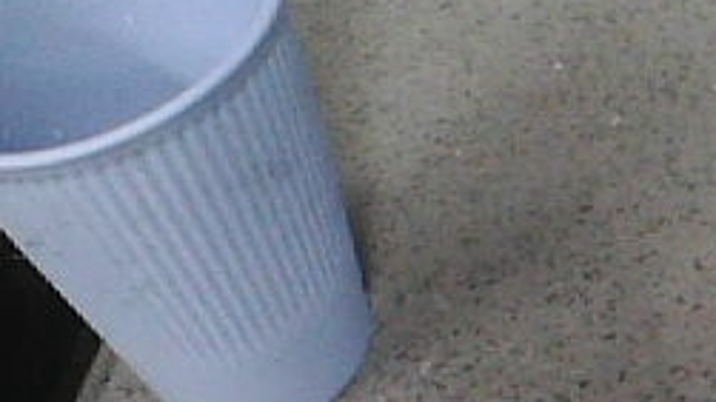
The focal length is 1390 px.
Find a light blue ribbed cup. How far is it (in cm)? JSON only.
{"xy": [75, 112], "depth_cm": 33.1}
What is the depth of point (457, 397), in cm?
33.8
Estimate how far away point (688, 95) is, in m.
0.397
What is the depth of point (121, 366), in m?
0.373
